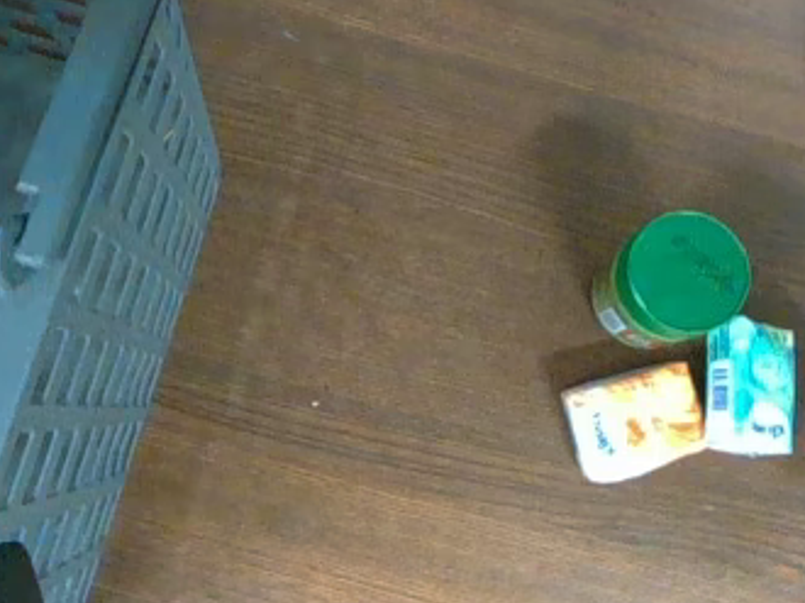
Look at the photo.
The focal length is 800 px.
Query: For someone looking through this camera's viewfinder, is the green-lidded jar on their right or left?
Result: Right
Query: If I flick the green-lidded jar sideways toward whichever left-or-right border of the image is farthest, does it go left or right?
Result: Left
